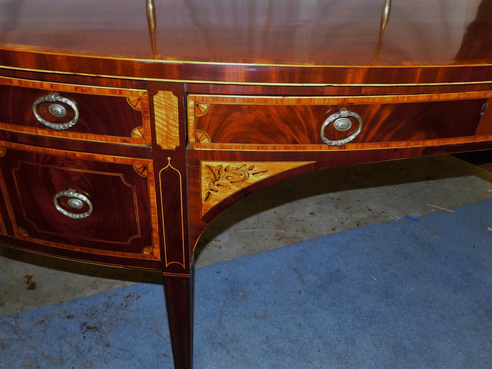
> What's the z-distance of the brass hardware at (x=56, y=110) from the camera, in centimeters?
Approximately 108.8 cm.
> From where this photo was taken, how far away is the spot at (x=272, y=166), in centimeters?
Approximately 114.9 cm.
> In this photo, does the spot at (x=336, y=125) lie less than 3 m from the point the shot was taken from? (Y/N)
Y.
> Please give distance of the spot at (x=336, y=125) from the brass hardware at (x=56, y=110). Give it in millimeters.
Approximately 476 mm.
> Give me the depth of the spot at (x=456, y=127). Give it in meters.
Approximately 1.179 m.
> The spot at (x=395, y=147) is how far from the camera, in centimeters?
Approximately 117.2 cm.
